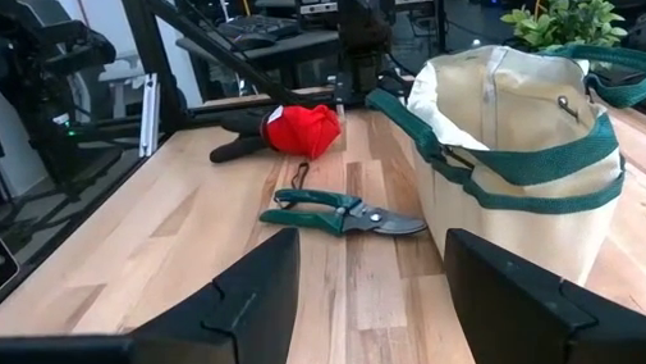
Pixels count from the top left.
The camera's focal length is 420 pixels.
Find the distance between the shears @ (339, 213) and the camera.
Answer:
16.2 inches
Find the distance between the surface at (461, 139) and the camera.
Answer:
9.5 inches
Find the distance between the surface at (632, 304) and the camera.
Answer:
11.0 inches
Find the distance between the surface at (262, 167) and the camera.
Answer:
22.9 inches
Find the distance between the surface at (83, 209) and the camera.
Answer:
21.4 inches
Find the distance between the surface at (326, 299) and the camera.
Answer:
12.9 inches
